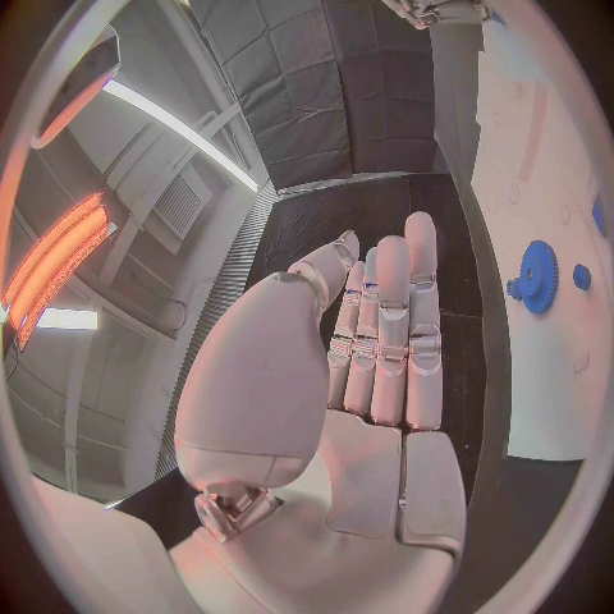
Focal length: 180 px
- depth to pixel <445, 223>: 72.7 cm
- shallower of pixel <168, 216> and pixel <361, 118>: Pixel <361, 118>
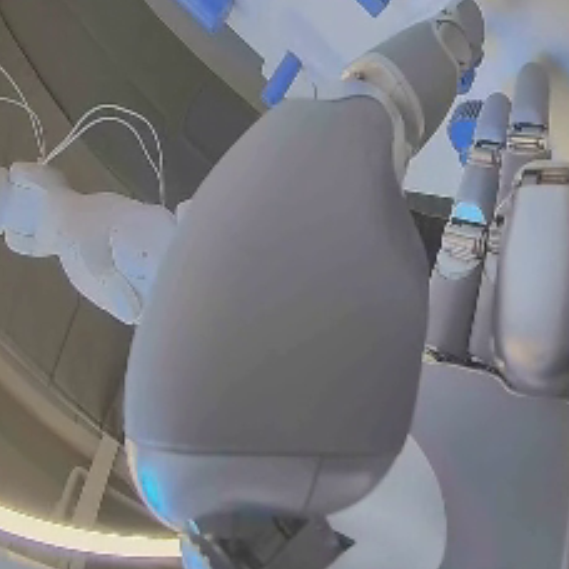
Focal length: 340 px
- depth to pixel <131, 168>: 126.6 cm
- shallower of pixel <273, 8> and pixel <567, 83>: Pixel <567, 83>
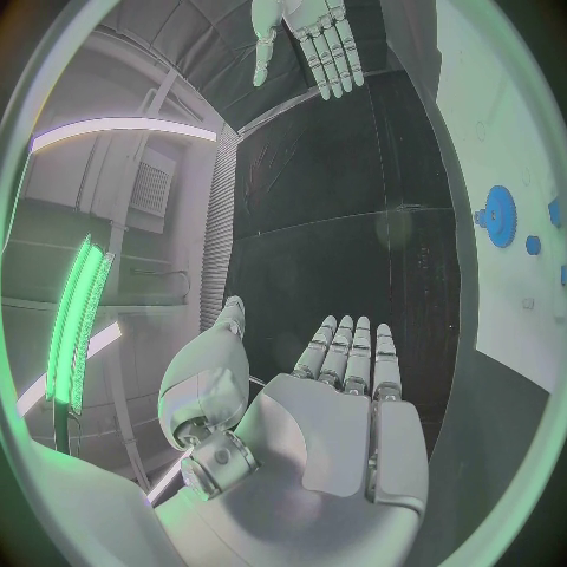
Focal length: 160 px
- depth to pixel <359, 266>: 70.2 cm
- shallower of pixel <187, 180> and pixel <149, 203>: Pixel <149, 203>
